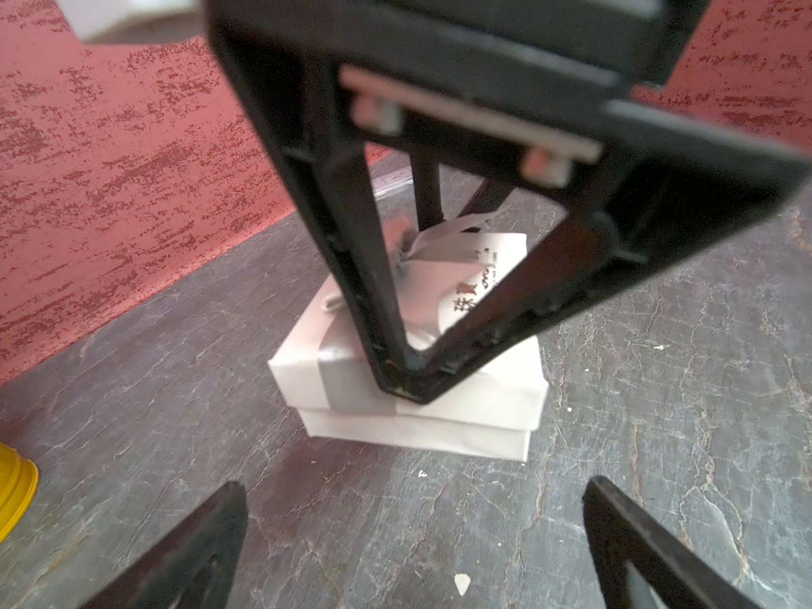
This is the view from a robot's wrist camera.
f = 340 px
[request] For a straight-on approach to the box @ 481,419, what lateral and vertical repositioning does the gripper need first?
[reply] Right 0.7 inches, up 0.8 inches
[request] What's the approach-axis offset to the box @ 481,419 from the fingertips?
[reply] 0.3 inches
